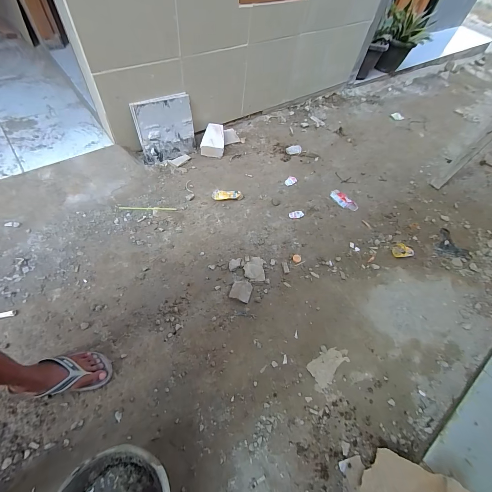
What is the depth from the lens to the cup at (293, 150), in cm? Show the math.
Edge pixels: (285, 150), (302, 150)
Real size across the line of sight ≈ 10.3 cm
Size in pixels = 302 − 285 = 17 px
Focal length ≈ 260 px
Depth = focal length × real size ÷ size in pixels = 260 × 10.3 ÷ 17 = 157.5 cm
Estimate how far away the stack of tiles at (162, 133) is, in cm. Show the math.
Edge pixels: (157, 97), (170, 160)
Real size across the line of sight ≈ 32.8 cm
Size in pixels = √((170 − 157)² + (160 − 97)²) = 64 px
Depth = focal length × real size ÷ size in pixels = 260 × 32.8 ÷ 64 = 133.2 cm
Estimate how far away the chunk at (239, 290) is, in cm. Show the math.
Edge pixels: (245, 280), (238, 300)
Real size across the line of sight ≈ 8.8 cm
Size in pixels = √((245 − 238)² + (300 − 280)²) = 21 px
Depth = focal length × real size ÷ size in pixels = 260 × 8.8 ÷ 21 = 109.0 cm
